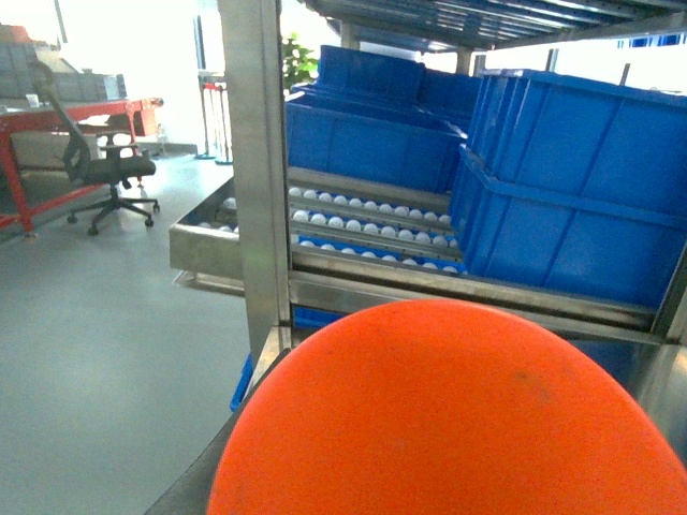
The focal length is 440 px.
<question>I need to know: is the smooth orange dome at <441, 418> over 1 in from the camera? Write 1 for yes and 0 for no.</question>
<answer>1</answer>
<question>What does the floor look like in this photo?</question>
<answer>It is a smooth, plain grey floor.</answer>
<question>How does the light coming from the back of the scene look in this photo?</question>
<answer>It is very bright, with the background areas washed out to white.</answer>
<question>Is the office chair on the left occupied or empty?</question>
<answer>The office chair is empty.</answer>
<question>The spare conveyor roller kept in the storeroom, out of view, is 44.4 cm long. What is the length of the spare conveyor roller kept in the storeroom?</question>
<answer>The spare conveyor roller is 44.4 cm long.</answer>
